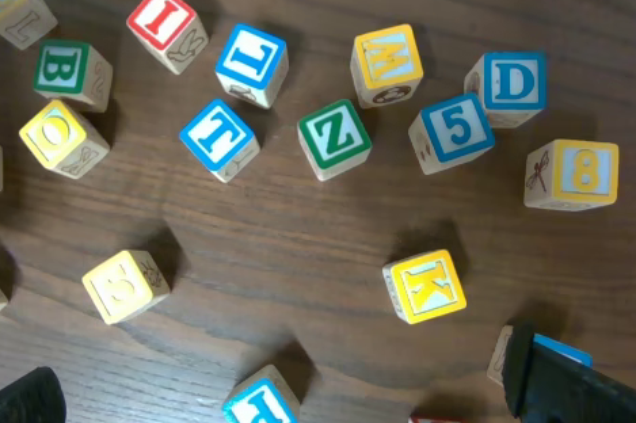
### For someone standing across from the camera and looking straight back at it, is the cube at 252,67 to the left or right of the green block at 63,64?
left

### To carry the green block at 63,64 over to the cube at 252,67, should the arm head toward the left side of the frame?
no

